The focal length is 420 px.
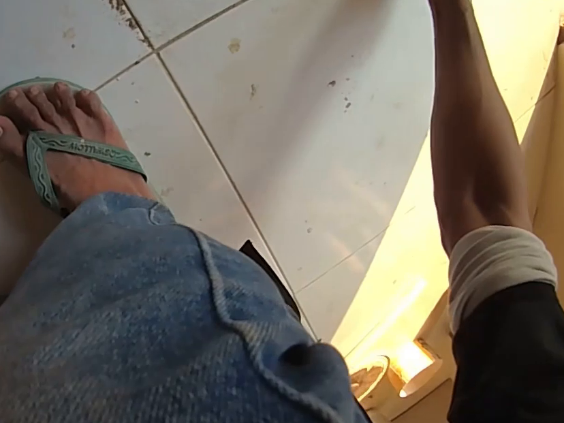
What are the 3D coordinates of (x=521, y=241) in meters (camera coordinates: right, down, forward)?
(0.170, 0.019, 0.260)

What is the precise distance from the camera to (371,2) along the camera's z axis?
501 millimetres

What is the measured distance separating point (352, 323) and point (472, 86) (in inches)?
27.68

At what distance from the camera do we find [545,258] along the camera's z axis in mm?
252

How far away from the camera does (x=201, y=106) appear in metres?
0.463

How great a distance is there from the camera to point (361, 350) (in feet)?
3.436

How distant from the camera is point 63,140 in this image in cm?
35.1

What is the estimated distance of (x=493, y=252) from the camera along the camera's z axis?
0.868 feet

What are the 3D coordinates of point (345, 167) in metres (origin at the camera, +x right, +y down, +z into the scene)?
(0.099, -0.068, 0.638)

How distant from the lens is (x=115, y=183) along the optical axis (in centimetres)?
39.7

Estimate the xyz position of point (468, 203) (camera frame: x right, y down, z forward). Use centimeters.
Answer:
(15.6, -0.7, 32.5)

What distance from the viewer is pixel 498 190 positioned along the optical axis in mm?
309

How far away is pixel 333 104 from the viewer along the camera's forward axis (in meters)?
0.556
